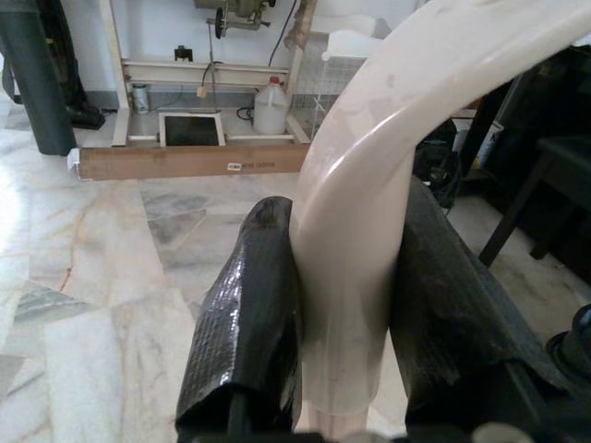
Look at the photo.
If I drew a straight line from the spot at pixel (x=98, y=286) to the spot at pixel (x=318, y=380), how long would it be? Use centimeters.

Somewhere around 98.3 cm.

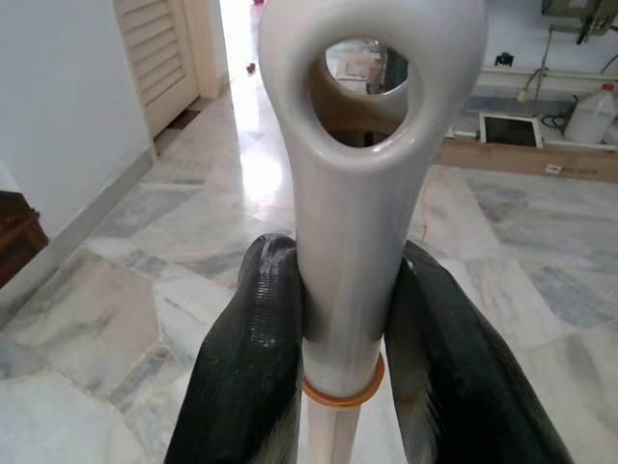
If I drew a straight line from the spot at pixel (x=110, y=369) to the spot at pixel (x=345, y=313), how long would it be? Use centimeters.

Somewhere around 95.1 cm.

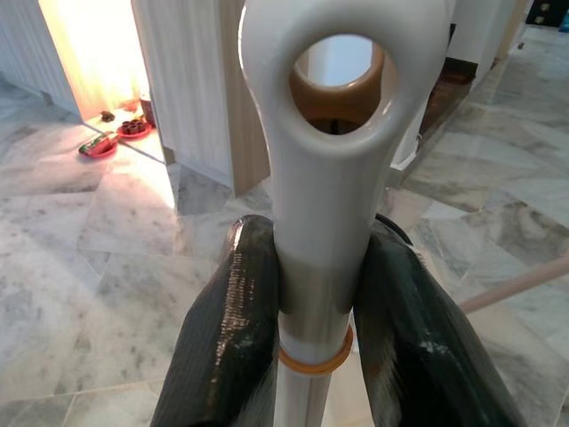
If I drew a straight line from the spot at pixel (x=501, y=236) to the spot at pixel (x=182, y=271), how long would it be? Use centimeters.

Somewhere around 103.9 cm.

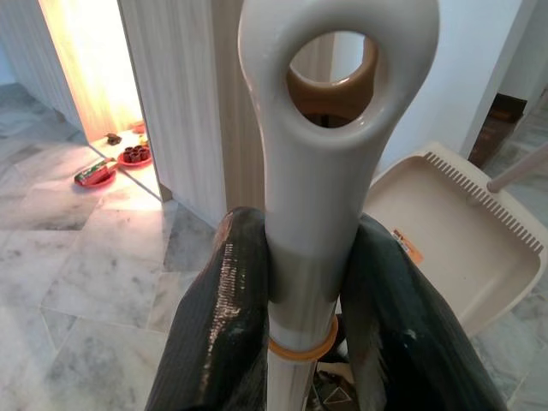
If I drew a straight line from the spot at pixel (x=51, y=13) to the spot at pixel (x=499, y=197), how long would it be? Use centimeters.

Somewhere around 160.8 cm.

